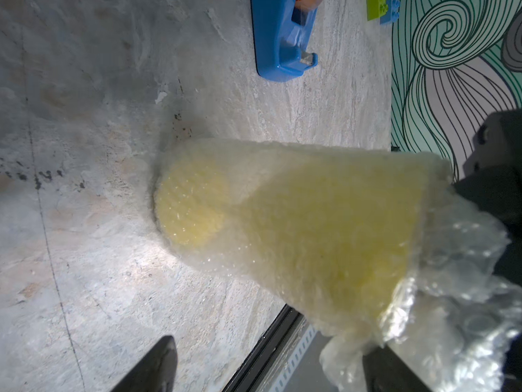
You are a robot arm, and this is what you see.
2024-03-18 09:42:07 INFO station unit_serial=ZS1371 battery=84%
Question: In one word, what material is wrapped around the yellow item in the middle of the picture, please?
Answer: Plastic

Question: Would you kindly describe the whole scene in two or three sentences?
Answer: A yellow, roughly cylindrical item in clear bubbly wrapping is seen close up above a grey, marbled surface with some dark marks and a thin line. A blue object sits near the top, and part of a green and grey swirl pattern shows in the upper right. Dark gripper parts are visible near the right and bottom edges.

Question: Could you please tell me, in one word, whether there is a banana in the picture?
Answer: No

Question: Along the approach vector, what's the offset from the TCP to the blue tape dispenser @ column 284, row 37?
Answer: 0.206 meters.

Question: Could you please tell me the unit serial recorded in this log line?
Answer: The unit serial recorded is ZS1371.

